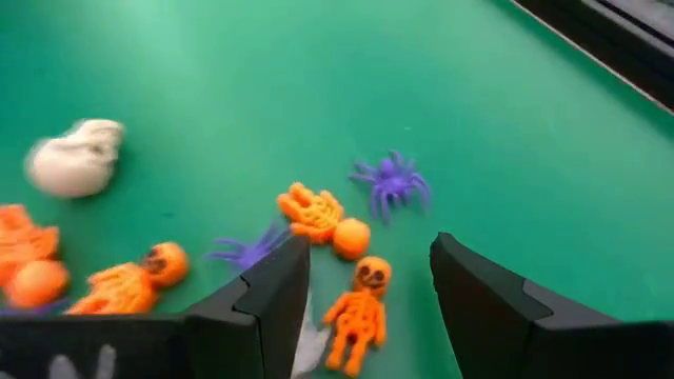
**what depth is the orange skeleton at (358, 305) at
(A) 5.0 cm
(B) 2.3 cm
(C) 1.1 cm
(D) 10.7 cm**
D

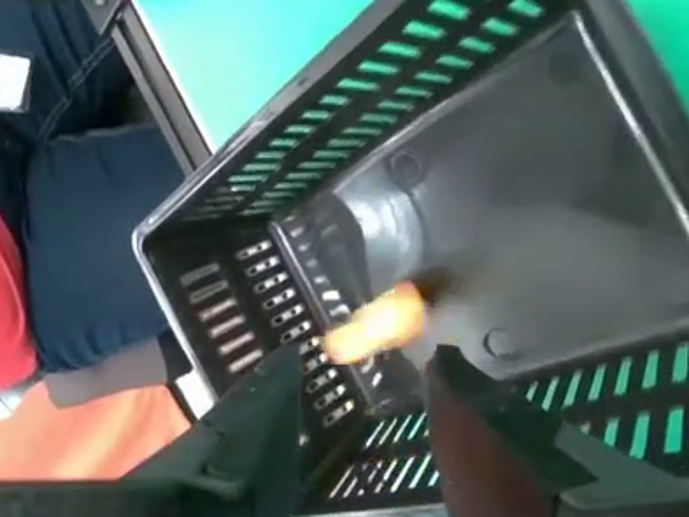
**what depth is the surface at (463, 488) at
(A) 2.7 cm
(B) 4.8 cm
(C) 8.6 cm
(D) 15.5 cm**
C

